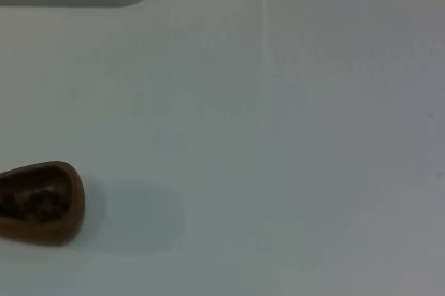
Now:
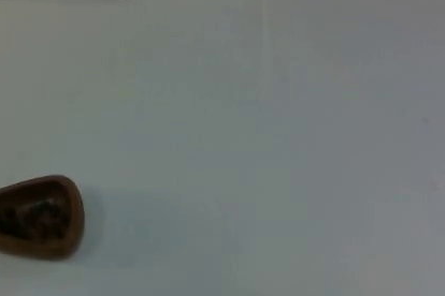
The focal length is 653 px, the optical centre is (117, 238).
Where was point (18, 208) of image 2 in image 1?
[17, 194]
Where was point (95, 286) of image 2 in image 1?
[95, 271]
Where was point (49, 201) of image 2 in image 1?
[50, 188]
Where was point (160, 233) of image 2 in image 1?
[163, 220]
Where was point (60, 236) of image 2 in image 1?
[59, 219]
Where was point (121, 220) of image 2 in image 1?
[123, 208]
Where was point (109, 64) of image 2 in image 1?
[111, 65]
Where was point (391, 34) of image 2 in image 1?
[392, 39]
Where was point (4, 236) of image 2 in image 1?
[2, 218]
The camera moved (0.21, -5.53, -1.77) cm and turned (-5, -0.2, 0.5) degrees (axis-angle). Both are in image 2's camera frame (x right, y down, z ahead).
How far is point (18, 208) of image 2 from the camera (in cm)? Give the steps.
In image 1: (17, 194)
Lens distortion: small
Without the rotation = (17, 194) rotated by (5, 0.2, -0.5) degrees = (18, 137)
Parallax in y = 137 - 208 = -71 px
Pixels from centre = 137 - 238 = -101 px
Depth = (focal length · move down - pixels from centre · move ahead) / parallax = (653 · (-5.53) - (-101) · (-1.77)) / (-71) = (-3611.09 - 178.77) / (-71) = -3789.86 / (-71) = 53.4 cm
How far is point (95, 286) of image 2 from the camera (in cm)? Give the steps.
In image 1: (95, 271)
Lens distortion: small
Without the rotation = (95, 271) rotated by (5, 0.2, -0.5) degrees = (97, 214)
Parallax in y = 214 - 286 = -72 px
Pixels from centre = 214 - 238 = -24 px
Depth = (focal length · move down - pixels from centre · move ahead) / parallax = (653 · (-5.53) - (-24) · (-1.77)) / (-72) = (-3611.09 - 42.48) / (-72) = -3653.57 / (-72) = 50.7 cm
